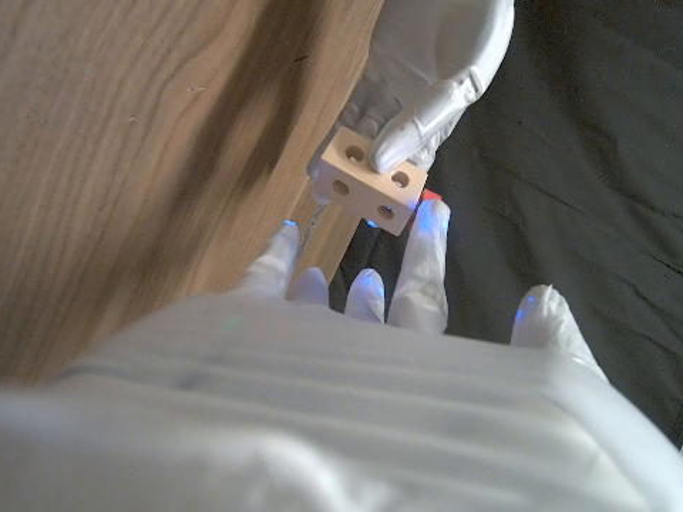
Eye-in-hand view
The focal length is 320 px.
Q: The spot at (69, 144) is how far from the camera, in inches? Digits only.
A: 6.8
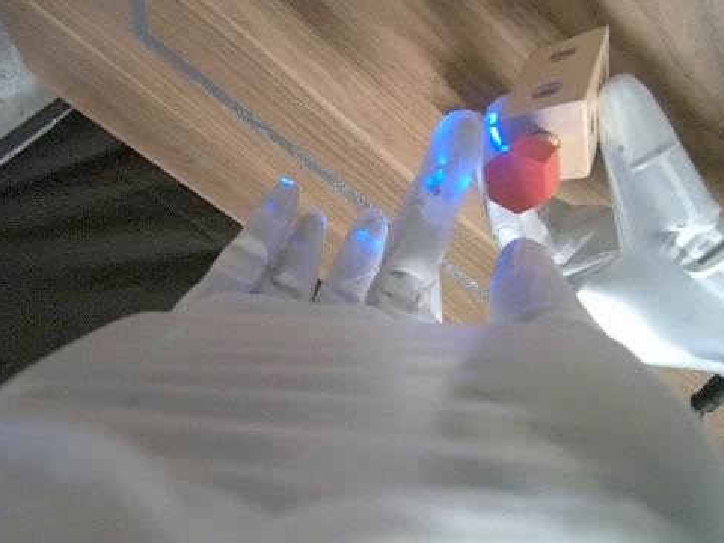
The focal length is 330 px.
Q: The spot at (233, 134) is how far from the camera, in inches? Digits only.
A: 16.8
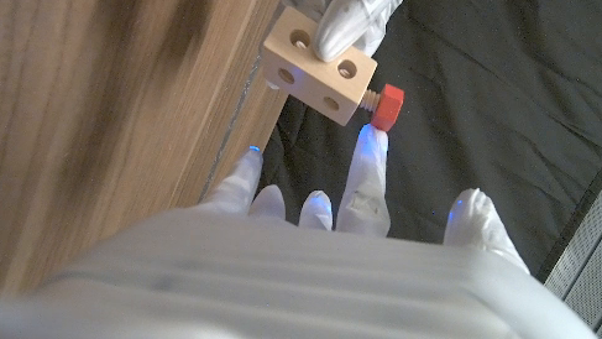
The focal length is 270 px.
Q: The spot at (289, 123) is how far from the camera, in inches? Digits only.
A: 27.7
